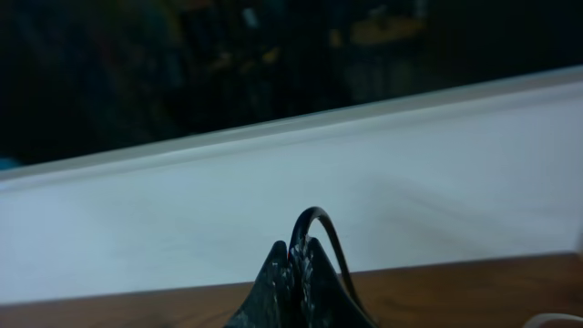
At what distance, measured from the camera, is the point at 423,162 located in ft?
1.698

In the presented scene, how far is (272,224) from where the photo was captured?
0.603m

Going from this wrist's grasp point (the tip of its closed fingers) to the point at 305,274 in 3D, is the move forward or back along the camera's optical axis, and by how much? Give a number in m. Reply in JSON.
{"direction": "back", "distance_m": 0.025}

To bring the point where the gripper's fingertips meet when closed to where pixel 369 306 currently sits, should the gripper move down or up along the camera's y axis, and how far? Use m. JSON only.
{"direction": "down", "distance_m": 0.261}

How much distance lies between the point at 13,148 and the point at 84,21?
0.471 m

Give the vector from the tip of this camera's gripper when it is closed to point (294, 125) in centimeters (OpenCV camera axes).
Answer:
(1.0, -10.0, 42.4)

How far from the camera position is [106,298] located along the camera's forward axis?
2.491ft

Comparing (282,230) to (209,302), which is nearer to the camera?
(282,230)

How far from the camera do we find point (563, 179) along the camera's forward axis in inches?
20.42

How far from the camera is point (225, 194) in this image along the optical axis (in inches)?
22.44

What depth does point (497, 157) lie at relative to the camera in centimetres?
50.4

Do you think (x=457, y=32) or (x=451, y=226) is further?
(x=451, y=226)

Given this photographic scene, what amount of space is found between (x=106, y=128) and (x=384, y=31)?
69.9 cm

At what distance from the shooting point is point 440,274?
63.0cm

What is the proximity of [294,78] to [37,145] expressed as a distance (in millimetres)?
749

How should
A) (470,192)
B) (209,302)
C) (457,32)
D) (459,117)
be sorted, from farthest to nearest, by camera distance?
(209,302)
(470,192)
(457,32)
(459,117)

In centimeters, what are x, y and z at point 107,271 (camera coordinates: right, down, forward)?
(-43.8, 26.1, 70.6)

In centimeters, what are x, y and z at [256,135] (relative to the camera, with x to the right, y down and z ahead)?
(-5.6, -4.8, 51.7)

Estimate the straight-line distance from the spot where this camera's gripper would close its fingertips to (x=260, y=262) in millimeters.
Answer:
604

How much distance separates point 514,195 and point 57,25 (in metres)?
1.012

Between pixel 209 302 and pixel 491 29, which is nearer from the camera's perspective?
pixel 491 29

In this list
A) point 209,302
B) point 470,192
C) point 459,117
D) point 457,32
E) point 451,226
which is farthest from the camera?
point 209,302

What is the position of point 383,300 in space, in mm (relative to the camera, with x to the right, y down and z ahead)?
(195, 285, 610)

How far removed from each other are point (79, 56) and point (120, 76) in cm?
10.3

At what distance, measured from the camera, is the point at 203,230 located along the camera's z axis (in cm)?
62.0

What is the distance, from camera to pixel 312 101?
0.639 m

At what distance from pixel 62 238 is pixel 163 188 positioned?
0.304 meters
